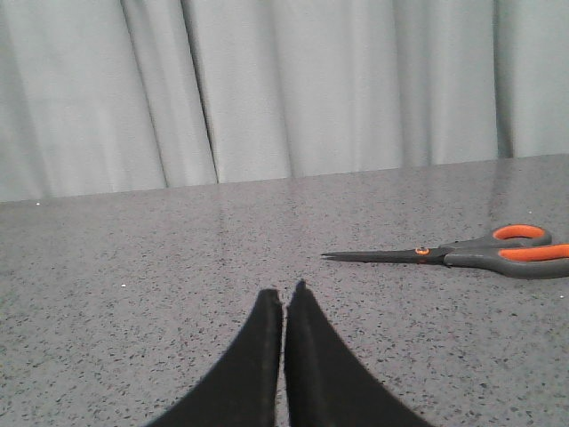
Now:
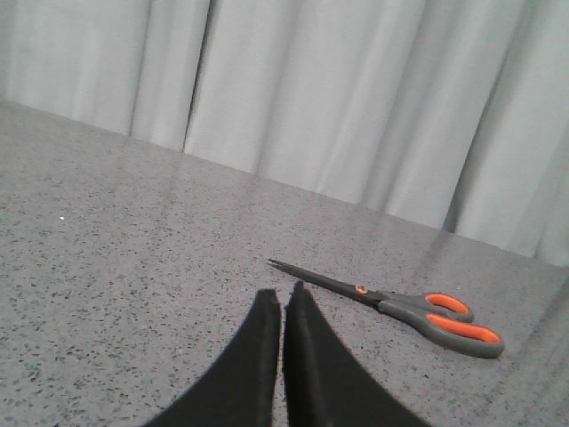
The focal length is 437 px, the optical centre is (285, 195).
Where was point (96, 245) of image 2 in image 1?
[159, 299]
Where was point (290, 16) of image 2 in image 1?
[264, 17]
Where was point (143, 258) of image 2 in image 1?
[203, 295]
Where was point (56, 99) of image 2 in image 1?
[94, 180]
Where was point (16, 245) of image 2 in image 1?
[89, 324]
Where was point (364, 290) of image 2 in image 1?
[424, 250]
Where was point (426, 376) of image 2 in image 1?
[513, 315]
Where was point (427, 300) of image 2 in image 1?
[495, 237]
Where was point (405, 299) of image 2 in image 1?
[471, 244]
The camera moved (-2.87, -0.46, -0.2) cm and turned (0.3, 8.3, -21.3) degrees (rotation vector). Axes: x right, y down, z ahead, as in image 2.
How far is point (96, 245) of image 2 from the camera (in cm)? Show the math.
In image 1: (159, 299)
Lens distortion: small
Without the rotation = (159, 299) rotated by (-0.3, -8.3, 21.3) degrees = (56, 239)
Disparity in x = 56 − 96 = -40 px
Pixels from centre = 56 − 285 = -229 px
Depth = (focal length × move right − pixels from centre × move ahead) ÷ disparity = (437 × (-2.87) − (-229) × (-0.2)) ÷ (-40) = (-1254.19 − 45.8) ÷ (-40) = -1299.99 ÷ (-40) = 32.5 cm
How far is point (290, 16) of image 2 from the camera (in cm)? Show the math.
In image 1: (264, 17)
Lens distortion: small
Without the rotation = (264, 17) rotated by (-0.3, -8.3, 21.3) degrees = (268, 11)
Disparity in x = 268 − 290 = -22 px
Pixels from centre = 268 − 285 = -17 px
Depth = (focal length × move right − pixels from centre × move ahead) ÷ disparity = (437 × (-2.87) − (-17) × (-0.2)) ÷ (-22) = (-1254.19 − 3.4) ÷ (-22) = -1257.59 ÷ (-22) = 57.2 cm
